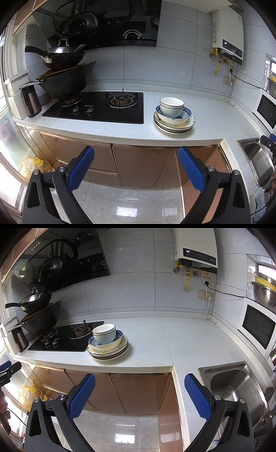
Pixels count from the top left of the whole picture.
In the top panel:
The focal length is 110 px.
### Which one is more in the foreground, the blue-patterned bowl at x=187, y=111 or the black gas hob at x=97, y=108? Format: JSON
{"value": "blue-patterned bowl"}

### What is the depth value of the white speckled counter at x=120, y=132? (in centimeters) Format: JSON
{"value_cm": 46}

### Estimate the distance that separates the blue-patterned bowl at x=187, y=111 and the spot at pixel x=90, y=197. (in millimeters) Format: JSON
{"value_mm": 1157}

